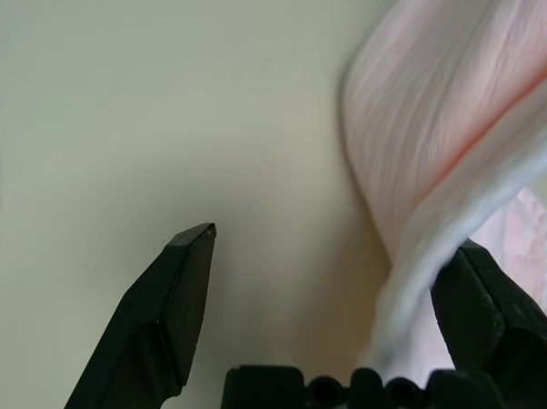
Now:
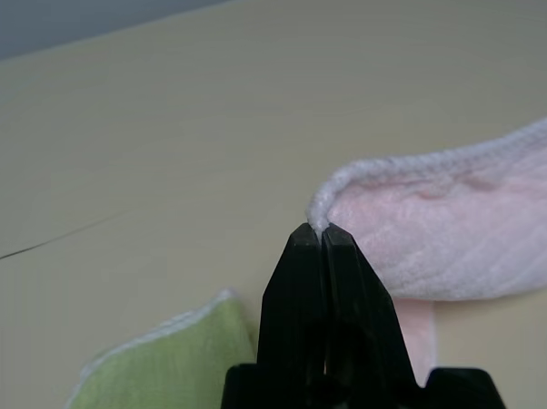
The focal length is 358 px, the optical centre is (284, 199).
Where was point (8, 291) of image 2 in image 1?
out of view
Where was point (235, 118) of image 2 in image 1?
out of view
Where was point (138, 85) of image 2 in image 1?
out of view
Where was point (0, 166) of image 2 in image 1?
out of view
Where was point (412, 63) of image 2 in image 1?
out of view
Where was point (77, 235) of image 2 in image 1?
out of view
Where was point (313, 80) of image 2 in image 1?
out of view
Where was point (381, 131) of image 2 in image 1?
out of view
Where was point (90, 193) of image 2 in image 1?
out of view
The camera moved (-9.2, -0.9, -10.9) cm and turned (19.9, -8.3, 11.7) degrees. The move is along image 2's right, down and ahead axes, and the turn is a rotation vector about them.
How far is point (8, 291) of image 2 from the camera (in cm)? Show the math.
In image 1: out of view, so can't triangulate
Depth by eye ≈ 33.9 cm
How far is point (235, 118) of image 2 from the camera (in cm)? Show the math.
In image 1: out of view, so can't triangulate
Depth by eye ≈ 50.6 cm
